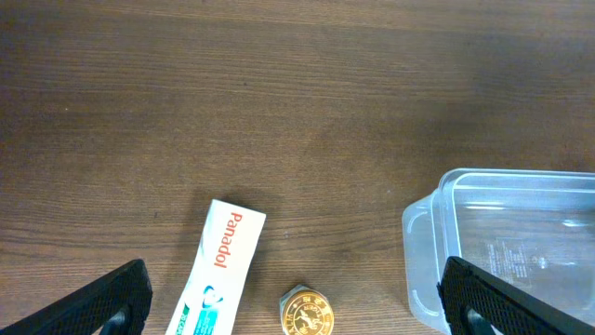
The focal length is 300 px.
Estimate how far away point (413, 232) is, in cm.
30.8
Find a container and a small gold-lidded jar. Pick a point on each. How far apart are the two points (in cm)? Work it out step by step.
Container: at (507, 219), depth ~ 32.2 cm
Small gold-lidded jar: at (304, 306), depth ~ 22.9 cm
Offset in the image plane ~ 22.6 cm
Depth offset = 32.2 - 22.9 = 9.3 cm
Straight-line distance = sqrt(offset in the image plane**2 + depth offset**2) = sqrt(22.6**2 + 9.3**2) = 24.4 cm
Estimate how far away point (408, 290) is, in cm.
29.1
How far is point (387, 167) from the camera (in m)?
0.33
